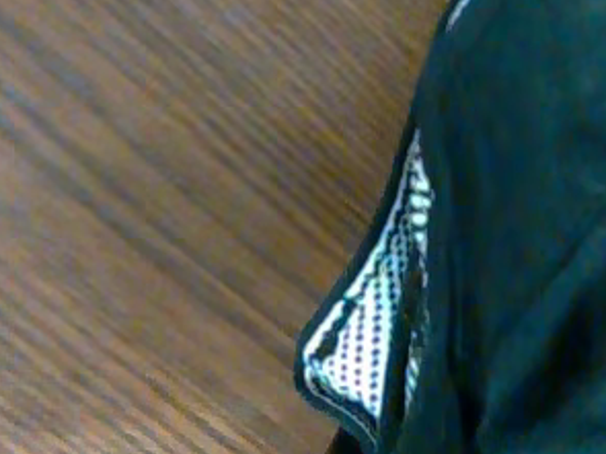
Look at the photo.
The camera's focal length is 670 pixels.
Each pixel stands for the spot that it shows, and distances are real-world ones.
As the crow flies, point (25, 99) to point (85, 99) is 0.3 inches.
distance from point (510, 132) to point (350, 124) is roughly 1.4 inches
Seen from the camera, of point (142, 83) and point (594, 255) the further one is point (594, 255).
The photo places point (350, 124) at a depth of 4.9 inches.
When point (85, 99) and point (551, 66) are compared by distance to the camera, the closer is point (85, 99).
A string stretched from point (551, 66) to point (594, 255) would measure 1.7 inches.
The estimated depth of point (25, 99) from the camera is 4.4 inches.
